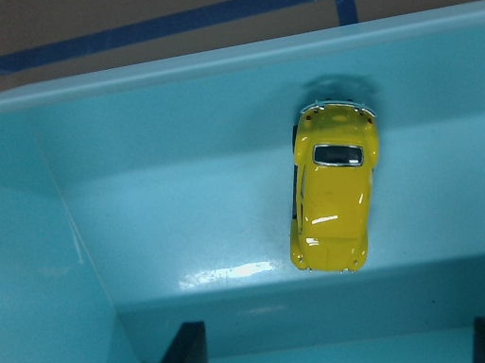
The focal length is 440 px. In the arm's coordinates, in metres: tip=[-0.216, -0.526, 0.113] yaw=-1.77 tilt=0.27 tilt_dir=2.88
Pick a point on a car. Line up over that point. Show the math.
Car: pixel (335, 136)
Spot straight below the gripper: (328, 219)
Offset right in the picture ~ 0.004 m
Offset up in the picture ~ 0.046 m
Picture right, in the arm's axes = (cos(yaw), sin(yaw)) = (cos(-1.77), sin(-1.77)) = (-0.198, -0.980)
Picture up, in the arm's axes = (-sin(yaw), cos(yaw)) = (0.980, -0.198)
Move = offset right * picture right + offset up * picture up = 0.004 * (-0.198, -0.980) + 0.046 * (0.980, -0.198) = (0.044, -0.013) m
Goal = tip + move = (-0.216, -0.526) + (0.044, -0.013) = (-0.172, -0.539) m
Distance to move = sqrt(0.044**2 + (-0.013)**2) = 0.046 m
Lined up already (within 0.02 m)? 0.046 >= 0.02, so no
